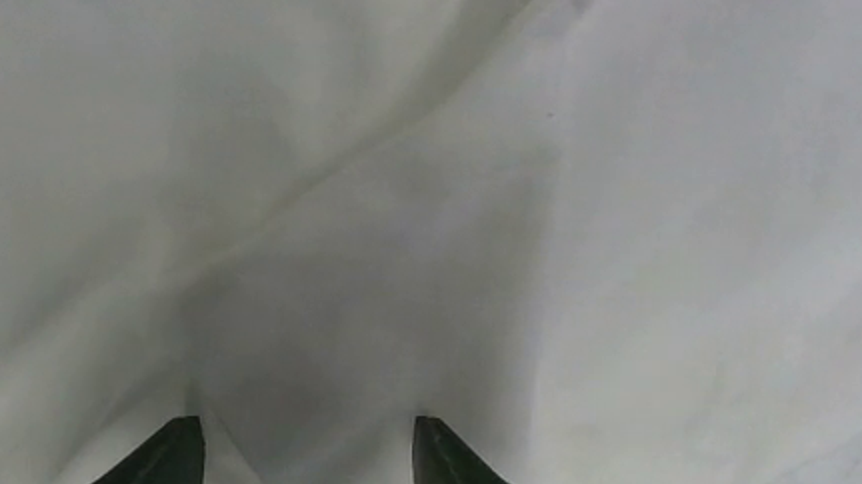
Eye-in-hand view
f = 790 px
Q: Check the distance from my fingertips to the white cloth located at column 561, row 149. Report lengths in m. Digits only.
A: 0.071
